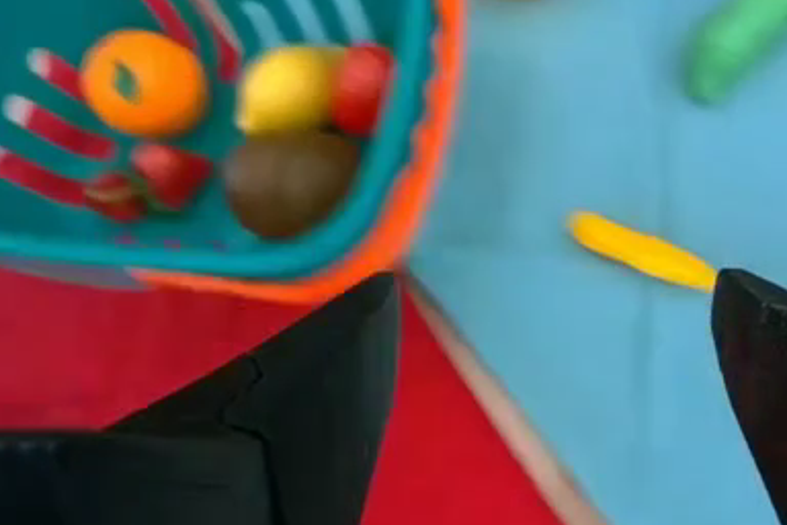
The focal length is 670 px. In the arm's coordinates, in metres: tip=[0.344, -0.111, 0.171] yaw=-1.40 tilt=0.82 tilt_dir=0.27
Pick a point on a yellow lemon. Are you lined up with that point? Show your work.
Yellow lemon: at (281, 85)
Spot straight below the gripper: (555, 436)
Offset right in the image ≈ -0.116 m
Offset up in the image ≈ 0.149 m
Image right, in the arm's axes = (cos(yaw), sin(yaw)) = (cos(-1.40), sin(-1.40)) = (0.170, -0.985)
Image up, in the arm's axes = (-sin(yaw), cos(yaw)) = (0.985, 0.170)
Move = offset right * image right + offset up * image up = -0.116 * (0.170, -0.985) + 0.149 * (0.985, 0.170) = (0.127, 0.140) m
Target = tip + move = (0.344, -0.111) + (0.127, 0.140) = (0.471, 0.029) m
Distance to move = sqrt(0.127^2 + 0.140^2) = 0.189 m
Lined up (within 0.02 m)? 0.189 >= 0.02, so no
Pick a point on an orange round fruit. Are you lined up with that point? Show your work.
Orange round fruit: at (144, 83)
Spot straight below the gripper: (555, 436)
Offset right in the image ≈ -0.183 m
Offset up in the image ≈ 0.154 m
Image right, in the arm's axes = (cos(yaw), sin(yaw)) = (cos(-1.40), sin(-1.40)) = (0.170, -0.985)
Image up, in the arm's axes = (-sin(yaw), cos(yaw)) = (0.985, 0.170)
Move = offset right * image right + offset up * image up = -0.183 * (0.170, -0.985) + 0.154 * (0.985, 0.170) = (0.121, 0.206) m
Target = tip + move = (0.344, -0.111) + (0.121, 0.206) = (0.465, 0.095) m
Distance to move = sqrt(0.121^2 + 0.206^2) = 0.239 m
Lined up (within 0.02 m)? 0.239 >= 0.02, so no
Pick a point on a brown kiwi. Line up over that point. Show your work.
Brown kiwi: at (290, 181)
Spot straight below the gripper: (555, 436)
Offset right in the image ≈ -0.104 m
Offset up in the image ≈ 0.097 m
Image right, in the arm's axes = (cos(yaw), sin(yaw)) = (cos(-1.40), sin(-1.40)) = (0.170, -0.985)
Image up, in the arm's axes = (-sin(yaw), cos(yaw)) = (0.985, 0.170)
Move = offset right * image right + offset up * image up = -0.104 * (0.170, -0.985) + 0.097 * (0.985, 0.170) = (0.078, 0.119) m
Target = tip + move = (0.344, -0.111) + (0.078, 0.119) = (0.422, 0.008) m
Distance to move = sqrt(0.078^2 + 0.119^2) = 0.142 m
Lined up already (within 0.02 m)? 0.142 >= 0.02, so no
